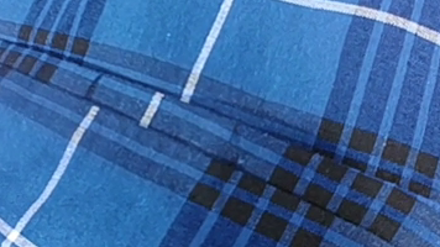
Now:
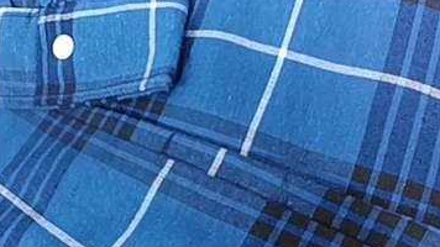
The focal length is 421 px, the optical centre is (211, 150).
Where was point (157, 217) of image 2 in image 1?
[77, 179]
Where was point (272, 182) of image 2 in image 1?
[219, 134]
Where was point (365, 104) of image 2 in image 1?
[335, 43]
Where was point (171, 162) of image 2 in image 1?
[95, 109]
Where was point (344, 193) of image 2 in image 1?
[309, 151]
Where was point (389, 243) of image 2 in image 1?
[368, 217]
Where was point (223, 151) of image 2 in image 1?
[158, 96]
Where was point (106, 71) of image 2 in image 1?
[29, 6]
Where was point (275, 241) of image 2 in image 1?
[220, 210]
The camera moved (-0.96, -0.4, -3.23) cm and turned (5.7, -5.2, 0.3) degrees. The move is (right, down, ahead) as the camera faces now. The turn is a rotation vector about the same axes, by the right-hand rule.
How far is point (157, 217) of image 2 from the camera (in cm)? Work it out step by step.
Match in image 1: (77, 179)
Lens distortion: too large to triangulate
Depth ≈ 16.5 cm
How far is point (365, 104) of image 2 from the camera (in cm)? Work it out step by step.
Match in image 1: (335, 43)
Lens distortion: too large to triangulate
Depth ≈ 15.6 cm
